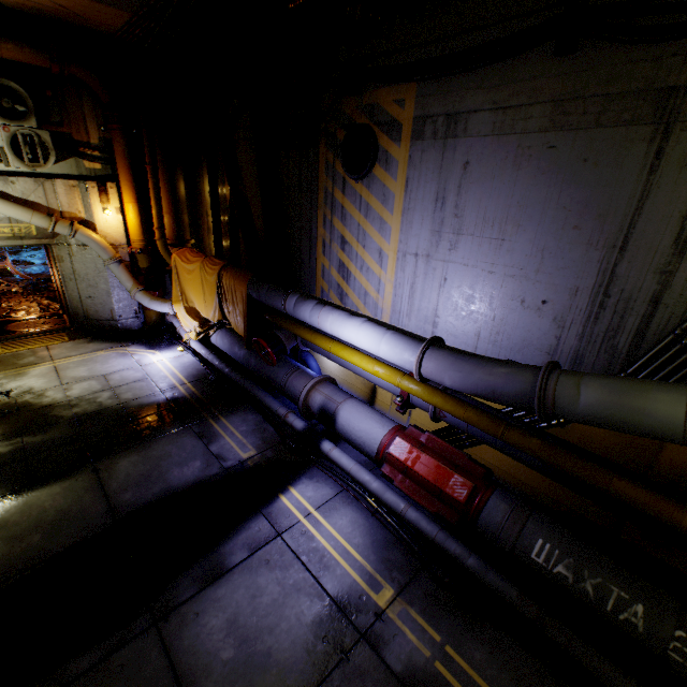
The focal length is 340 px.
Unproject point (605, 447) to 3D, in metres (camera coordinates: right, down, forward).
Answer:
(3.18, 1.26, 4.16)

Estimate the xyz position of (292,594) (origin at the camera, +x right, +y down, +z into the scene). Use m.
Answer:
(-0.57, 2.80, 3.84)

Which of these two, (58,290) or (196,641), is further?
(58,290)

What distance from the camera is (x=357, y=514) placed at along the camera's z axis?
15.9 ft

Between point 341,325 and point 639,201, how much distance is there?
3.70 metres

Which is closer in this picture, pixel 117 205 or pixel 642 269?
pixel 642 269

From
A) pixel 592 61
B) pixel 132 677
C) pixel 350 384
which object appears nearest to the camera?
pixel 132 677

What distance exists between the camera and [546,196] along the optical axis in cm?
399

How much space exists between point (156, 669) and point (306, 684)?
4.60 ft

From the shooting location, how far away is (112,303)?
9789 millimetres

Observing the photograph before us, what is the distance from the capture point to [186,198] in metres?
10.6

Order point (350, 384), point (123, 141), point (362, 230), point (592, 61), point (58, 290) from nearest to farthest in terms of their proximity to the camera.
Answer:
point (592, 61) → point (362, 230) → point (350, 384) → point (123, 141) → point (58, 290)

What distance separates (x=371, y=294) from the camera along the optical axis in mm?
6336

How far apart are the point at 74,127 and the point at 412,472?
35.9ft

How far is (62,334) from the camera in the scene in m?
9.63

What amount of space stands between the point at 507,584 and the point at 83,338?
11.1 metres

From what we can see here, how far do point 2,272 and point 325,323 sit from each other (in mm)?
17170

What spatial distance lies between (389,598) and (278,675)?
132 centimetres

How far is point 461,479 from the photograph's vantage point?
14.7ft

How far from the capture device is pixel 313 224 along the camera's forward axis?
23.1 feet

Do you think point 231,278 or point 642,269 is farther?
point 231,278

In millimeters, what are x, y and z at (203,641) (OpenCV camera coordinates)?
(-1386, 2947, 3398)

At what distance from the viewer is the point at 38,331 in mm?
9547
